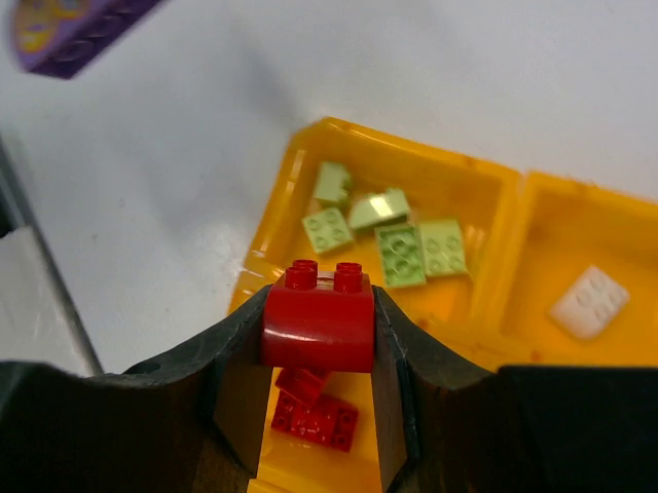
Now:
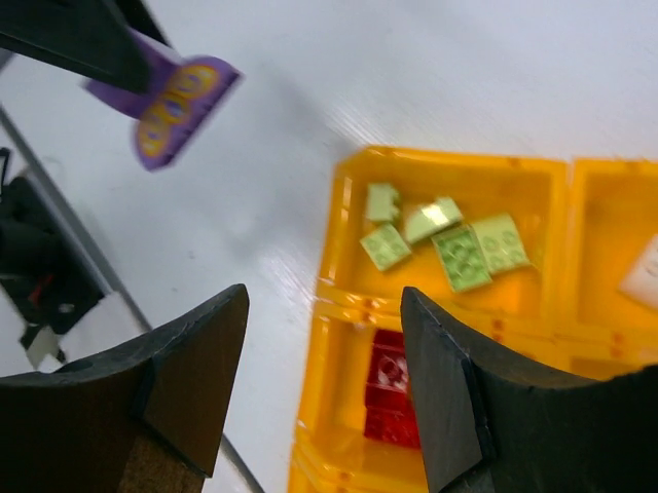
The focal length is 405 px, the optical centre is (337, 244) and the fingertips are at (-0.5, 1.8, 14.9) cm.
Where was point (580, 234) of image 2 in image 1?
[519, 250]
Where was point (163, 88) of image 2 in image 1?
out of view
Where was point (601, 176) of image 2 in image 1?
[551, 193]
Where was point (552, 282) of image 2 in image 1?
[483, 293]
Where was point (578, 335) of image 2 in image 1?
[498, 348]
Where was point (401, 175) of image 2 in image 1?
[357, 158]
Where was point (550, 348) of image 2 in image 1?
[470, 357]
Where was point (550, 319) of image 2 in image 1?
[475, 329]
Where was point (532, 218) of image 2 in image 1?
[477, 230]
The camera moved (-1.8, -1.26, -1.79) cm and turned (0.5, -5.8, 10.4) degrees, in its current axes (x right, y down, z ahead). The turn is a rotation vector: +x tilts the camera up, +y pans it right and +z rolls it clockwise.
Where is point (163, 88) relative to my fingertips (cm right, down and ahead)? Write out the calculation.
Match in image 1: out of view, so can't triangulate
Estimated depth ~ 18.1 cm
Right of the camera ~ -7.9 cm
Down from the camera ~ -7.1 cm
Offset = (right, down, depth) - fingertips = (-7.9, -7.1, 18.1) - (-0.5, 1.8, 14.9) = (-7.4, -8.9, 3.2) cm
Is that point where the fingertips would close? no
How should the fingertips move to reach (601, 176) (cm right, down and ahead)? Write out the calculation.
Match in image 1: (551, 193)
Lens distortion: small
Without the rotation = (551, 193) rotated by (-0.5, 5.8, -10.4) degrees = (592, 150)
Shift in y = 150 - 176 = -26 px
Pixels from centre = 150 - 244 = -94 px
Depth = (focal length * move down - pixels from centre * move ahead) / shift = (405 * (-1.26) - (-94) * (-1.79)) / (-26) = (-510.3 - 168.26) / (-26) = -678.56 / (-26) = 26.1 cm
Right of the camera ~ 17.3 cm
Down from the camera ~ -4.5 cm
Offset = (right, down, depth) - fingertips = (17.3, -4.5, 26.1) - (-0.5, 1.8, 14.9) = (17.8, -6.3, 11.2) cm
Is that point where the fingertips would close? no
